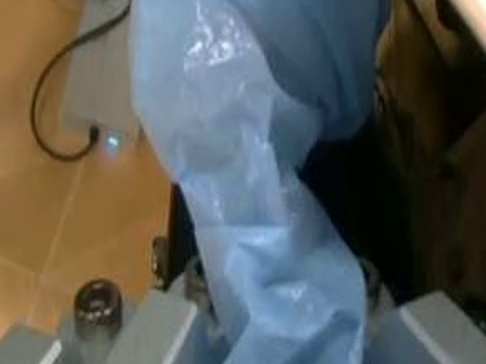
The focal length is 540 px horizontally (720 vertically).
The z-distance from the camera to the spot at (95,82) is 0.899 m.
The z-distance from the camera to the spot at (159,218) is 0.898 m.
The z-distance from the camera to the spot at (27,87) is 0.891 m.
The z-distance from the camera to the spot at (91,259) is 0.840 m.
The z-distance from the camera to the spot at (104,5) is 0.947 m.
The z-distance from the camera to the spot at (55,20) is 0.951 m.
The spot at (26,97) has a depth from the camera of 0.884 m.
